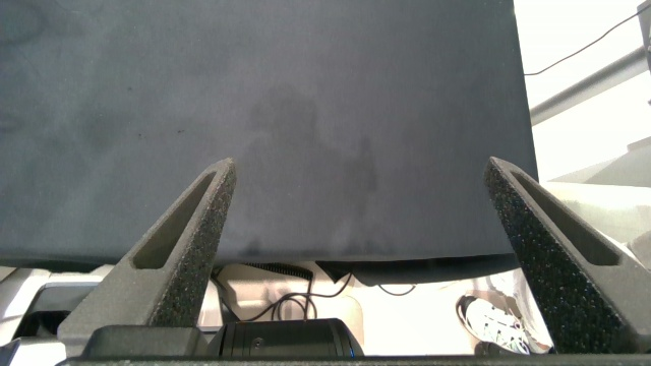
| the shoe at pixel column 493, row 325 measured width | 11 cm |
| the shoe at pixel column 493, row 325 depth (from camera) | 107 cm |
